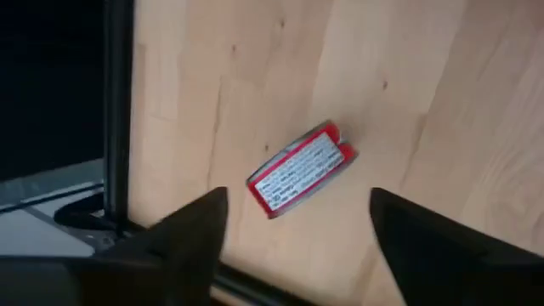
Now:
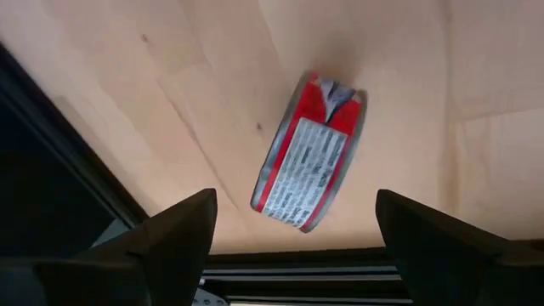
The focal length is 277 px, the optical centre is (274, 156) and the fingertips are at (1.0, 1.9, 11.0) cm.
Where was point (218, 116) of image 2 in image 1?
[244, 123]
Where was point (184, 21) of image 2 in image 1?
[267, 54]
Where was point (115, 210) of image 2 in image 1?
[109, 152]
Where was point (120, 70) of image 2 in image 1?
[201, 56]
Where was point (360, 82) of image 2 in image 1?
[357, 146]
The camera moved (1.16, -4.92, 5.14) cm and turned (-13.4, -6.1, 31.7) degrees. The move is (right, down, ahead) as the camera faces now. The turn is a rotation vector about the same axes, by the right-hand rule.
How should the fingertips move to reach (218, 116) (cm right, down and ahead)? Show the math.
Same point in image 1: (244, 123)
Lens distortion: small
Without the rotation = (244, 123) rotated by (13.4, 6.1, -31.7) degrees = (240, 72)
Parallax in y = 72 - 116 = -44 px
Pixels from centre = 72 - 156 = -84 px
Depth = (focal length * move down - pixels from centre * move ahead) / parallax = (277 * (-4.92) - (-84) * 5.14) / (-44) = (-1362.84 - (-431.76)) / (-44) = -931.08 / (-44) = 21.2 cm
Right of the camera = (x - centre x) * depth / focal length = (218 - 274) * 21.2 / 277 = -4.3 cm
Down from the camera = (y - centre y) * depth / focal length = (116 - 156) * 21.2 / 277 = -3.1 cm
From the fingertips = (right, down, depth) - fingertips = (-4.3, -3.1, 21.2) - (1.0, 1.9, 11.0) = (-5.3, -5.0, 10.2) cm
Between the fingers? no
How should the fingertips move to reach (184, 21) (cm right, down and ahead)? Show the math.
Same point in image 1: (267, 54)
Lens distortion: small
Without the rotation = (267, 54) rotated by (13.4, 6.1, -31.7) degrees = (219, -10)
Parallax in x = 219 - 184 = 35 px
Pixels from centre = 219 - 274 = -55 px
Depth = (focal length * move right - pixels from centre * move ahead) / parallax = (277 * 1.16 - (-55) * 5.14) / 35 = (321.32 - (-282.7)) / 35 = 604.02 / 35 = 17.3 cm
Right of the camera = (x - centre x) * depth / focal length = (184 - 274) * 17.3 / 277 = -5.6 cm
Down from the camera = (y - centre y) * depth / focal length = (21 - 156) * 17.3 / 277 = -8.4 cm
From the fingertips = (right, down, depth) - fingertips = (-5.6, -8.4, 17.3) - (1.0, 1.9, 11.0) = (-6.6, -10.3, 6.3) cm
Between the fingers? no
